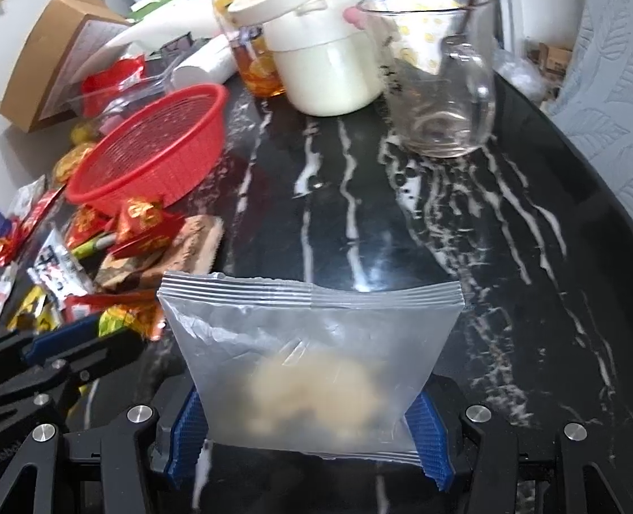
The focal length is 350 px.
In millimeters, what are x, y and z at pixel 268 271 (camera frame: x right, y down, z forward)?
(-29, 9, 209)

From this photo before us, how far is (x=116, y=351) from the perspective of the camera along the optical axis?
0.145 m

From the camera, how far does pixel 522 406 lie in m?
0.120

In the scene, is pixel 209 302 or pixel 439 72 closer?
pixel 209 302

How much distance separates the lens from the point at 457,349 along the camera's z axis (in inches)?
5.78

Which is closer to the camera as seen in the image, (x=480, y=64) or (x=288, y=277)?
(x=480, y=64)

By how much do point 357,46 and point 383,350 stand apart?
0.252 meters

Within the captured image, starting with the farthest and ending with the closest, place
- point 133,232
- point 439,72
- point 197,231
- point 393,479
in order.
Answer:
1. point 197,231
2. point 133,232
3. point 439,72
4. point 393,479

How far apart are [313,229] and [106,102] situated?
0.501 metres

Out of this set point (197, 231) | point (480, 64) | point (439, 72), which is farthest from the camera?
point (197, 231)

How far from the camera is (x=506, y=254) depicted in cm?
16.9

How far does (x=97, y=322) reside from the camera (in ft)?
0.538

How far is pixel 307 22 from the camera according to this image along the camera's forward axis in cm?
22.0

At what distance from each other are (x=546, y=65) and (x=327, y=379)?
195.7cm

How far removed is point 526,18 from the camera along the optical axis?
129.5 centimetres

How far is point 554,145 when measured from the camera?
0.208 metres

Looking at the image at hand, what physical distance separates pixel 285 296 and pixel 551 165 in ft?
0.696

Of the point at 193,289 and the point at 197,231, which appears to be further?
the point at 197,231

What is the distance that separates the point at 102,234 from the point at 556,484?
1.054ft

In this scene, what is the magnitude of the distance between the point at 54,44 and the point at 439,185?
588mm

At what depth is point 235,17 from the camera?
0.228m

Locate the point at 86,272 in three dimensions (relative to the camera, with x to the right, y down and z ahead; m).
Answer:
(-0.208, 0.014, 0.267)

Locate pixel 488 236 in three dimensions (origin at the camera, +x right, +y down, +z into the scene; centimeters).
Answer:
(9.7, -1.2, 17.9)
